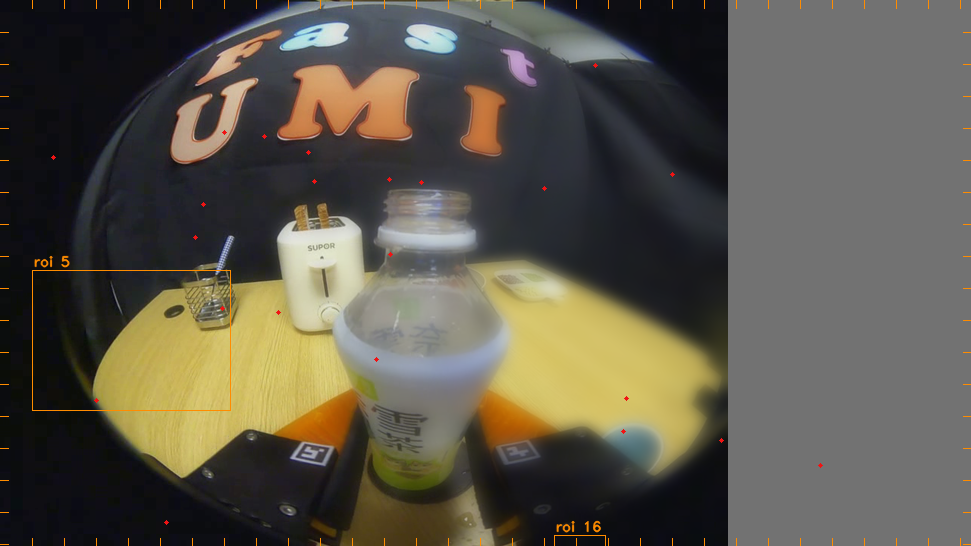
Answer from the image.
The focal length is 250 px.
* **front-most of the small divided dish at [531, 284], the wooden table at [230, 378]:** The wooden table
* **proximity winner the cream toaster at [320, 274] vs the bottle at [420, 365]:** The bottle
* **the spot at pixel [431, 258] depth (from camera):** 2.8 inches
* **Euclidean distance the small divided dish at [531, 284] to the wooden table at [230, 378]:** 24.4 inches
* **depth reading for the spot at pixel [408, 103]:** 20.8 inches
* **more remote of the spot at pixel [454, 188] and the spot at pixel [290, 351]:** The spot at pixel [454, 188]
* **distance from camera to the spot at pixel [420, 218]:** 2.8 inches
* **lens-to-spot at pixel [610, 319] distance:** 12.2 inches
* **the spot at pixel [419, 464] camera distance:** 3.6 inches
